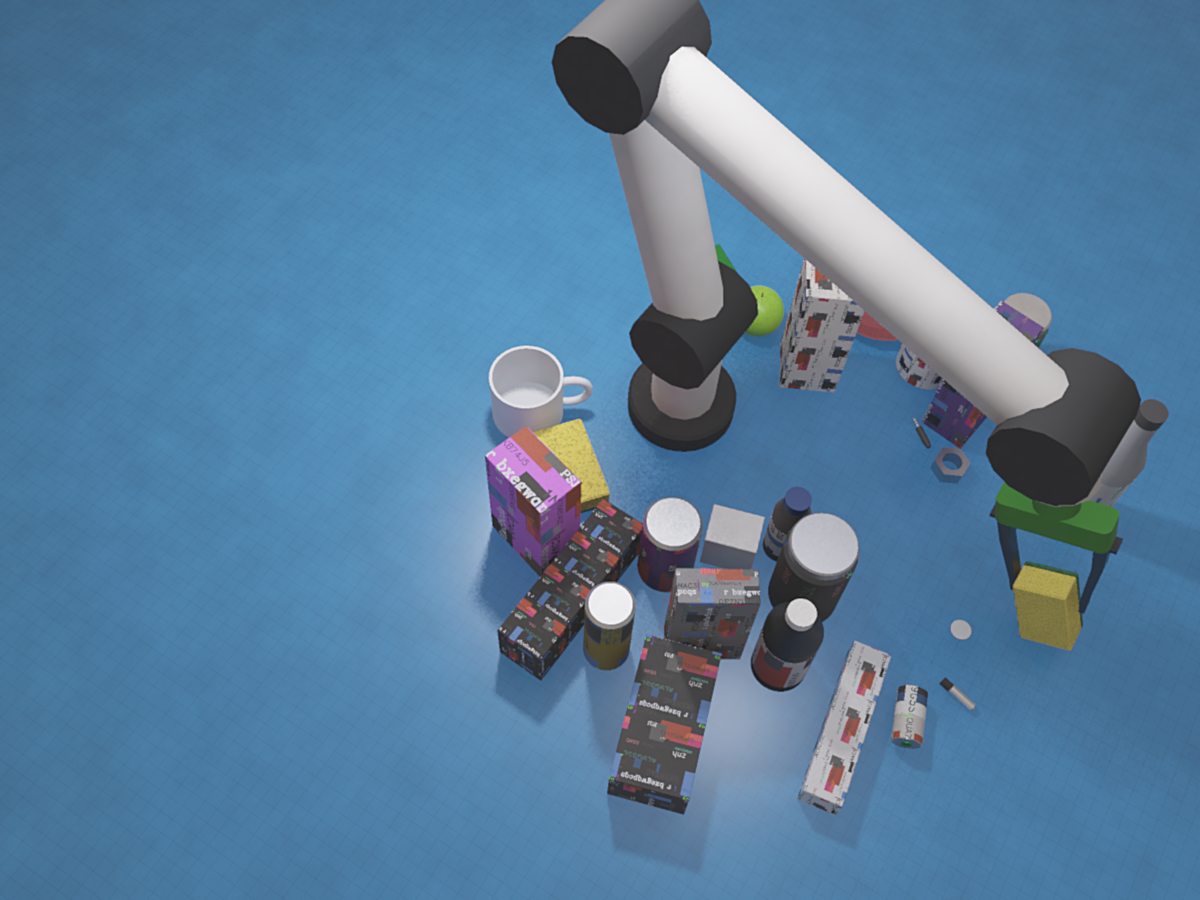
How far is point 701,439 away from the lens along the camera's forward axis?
1.490 meters

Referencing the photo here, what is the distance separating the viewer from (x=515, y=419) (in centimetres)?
147.1

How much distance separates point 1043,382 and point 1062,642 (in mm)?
373

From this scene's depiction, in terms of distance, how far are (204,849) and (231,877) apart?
0.042 metres

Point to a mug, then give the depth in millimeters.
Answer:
(529, 387), 1549 millimeters

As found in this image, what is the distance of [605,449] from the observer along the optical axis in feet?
4.960

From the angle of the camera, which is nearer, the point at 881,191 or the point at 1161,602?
the point at 1161,602

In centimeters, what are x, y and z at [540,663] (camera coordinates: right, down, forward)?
(-6.4, 23.0, 131.0)

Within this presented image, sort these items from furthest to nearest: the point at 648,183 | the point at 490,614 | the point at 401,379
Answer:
1. the point at 401,379
2. the point at 490,614
3. the point at 648,183

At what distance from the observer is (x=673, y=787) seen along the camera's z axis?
4.083 ft

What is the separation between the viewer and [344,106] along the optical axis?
178.9 cm

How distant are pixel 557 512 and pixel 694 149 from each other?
1.359 ft

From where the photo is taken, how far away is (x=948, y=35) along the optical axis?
1903mm

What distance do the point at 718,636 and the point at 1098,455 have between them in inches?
17.08

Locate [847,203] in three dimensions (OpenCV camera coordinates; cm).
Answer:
(22.6, -22.5, 110.9)

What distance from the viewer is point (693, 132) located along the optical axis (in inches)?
43.50

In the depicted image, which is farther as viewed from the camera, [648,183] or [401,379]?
[401,379]

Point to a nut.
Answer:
(954, 458)

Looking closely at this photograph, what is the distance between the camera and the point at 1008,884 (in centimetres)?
126.6
